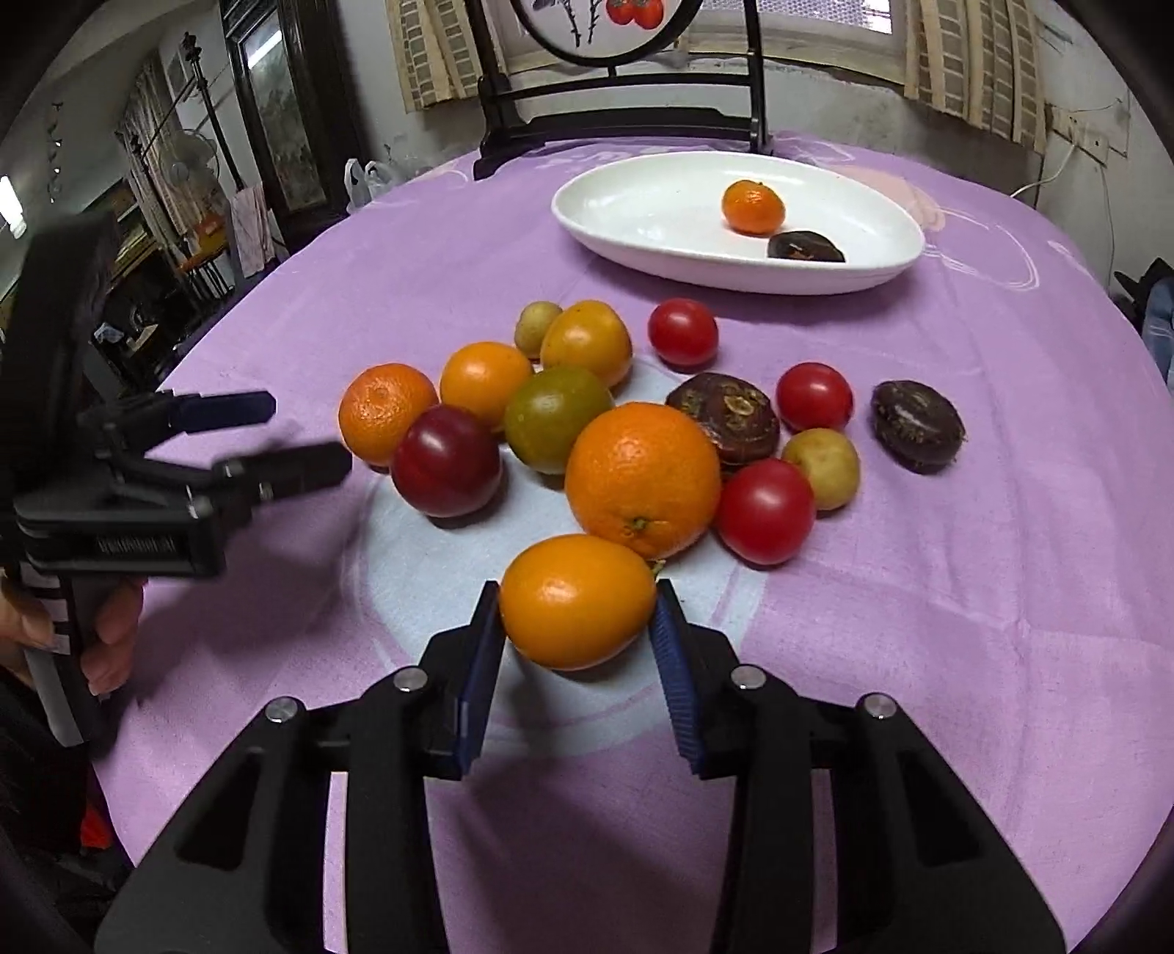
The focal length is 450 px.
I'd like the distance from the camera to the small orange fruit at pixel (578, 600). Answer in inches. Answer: Around 3.8 in.
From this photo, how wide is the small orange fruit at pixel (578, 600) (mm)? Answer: Around 38 mm.
